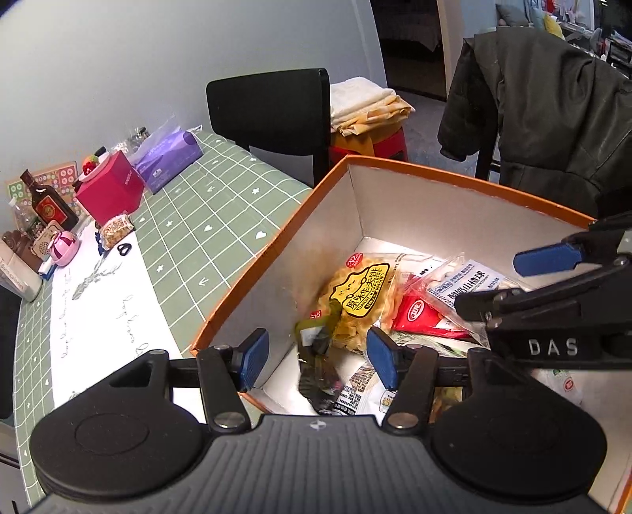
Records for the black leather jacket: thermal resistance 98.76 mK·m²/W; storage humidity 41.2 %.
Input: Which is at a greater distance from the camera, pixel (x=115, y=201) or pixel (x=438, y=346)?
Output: pixel (x=115, y=201)
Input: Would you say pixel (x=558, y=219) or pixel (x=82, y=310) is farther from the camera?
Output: pixel (x=82, y=310)
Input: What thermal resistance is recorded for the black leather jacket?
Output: 98.76 mK·m²/W
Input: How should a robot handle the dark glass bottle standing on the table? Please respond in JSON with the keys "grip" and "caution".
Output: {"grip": "Hold the body firmly but gently, keeping the bottle upright", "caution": "Avoid excessive force and impacts, as glass may break, and do not knock over nearby items"}
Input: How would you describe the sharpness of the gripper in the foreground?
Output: The gripper in the foreground appears reasonably sharp and clearly defined.
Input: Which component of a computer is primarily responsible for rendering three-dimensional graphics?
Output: The graphics processing unit (GPU)
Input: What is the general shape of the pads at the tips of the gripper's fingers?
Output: Roughly rectangular
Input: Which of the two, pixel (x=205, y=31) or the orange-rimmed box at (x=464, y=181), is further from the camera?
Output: pixel (x=205, y=31)
